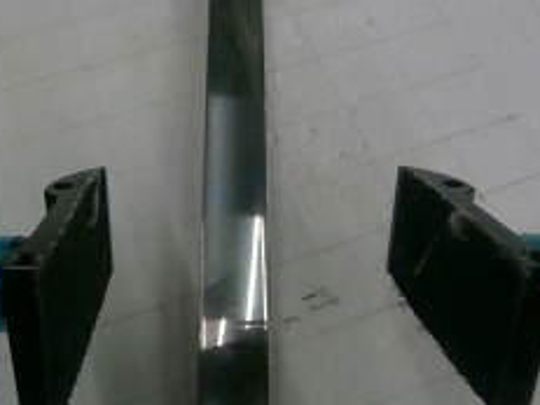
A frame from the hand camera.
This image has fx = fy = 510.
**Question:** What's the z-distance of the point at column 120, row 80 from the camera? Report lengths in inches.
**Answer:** I'd say 6.0 in.

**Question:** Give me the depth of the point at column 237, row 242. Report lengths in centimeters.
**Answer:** Approximately 12.9 cm.

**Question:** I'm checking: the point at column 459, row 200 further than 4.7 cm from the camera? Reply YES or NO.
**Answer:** YES

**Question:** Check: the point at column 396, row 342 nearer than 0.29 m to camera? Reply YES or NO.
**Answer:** YES

